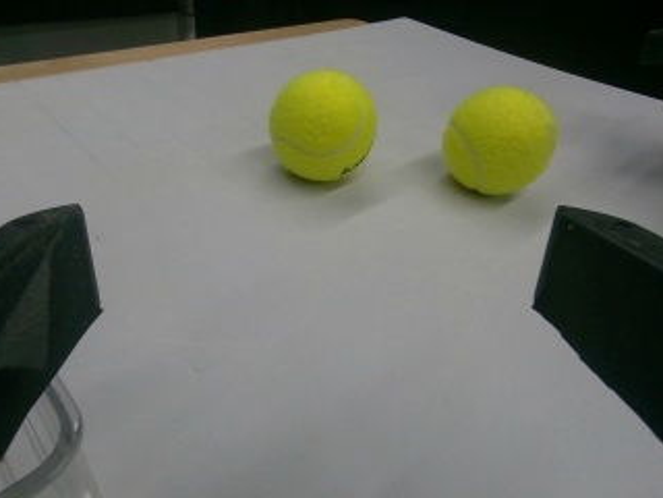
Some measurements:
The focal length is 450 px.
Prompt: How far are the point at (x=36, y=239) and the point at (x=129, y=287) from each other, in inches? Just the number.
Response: 5.5

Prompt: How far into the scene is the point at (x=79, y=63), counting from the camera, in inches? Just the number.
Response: 16.0

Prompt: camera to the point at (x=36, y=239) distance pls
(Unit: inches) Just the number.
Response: 2.7

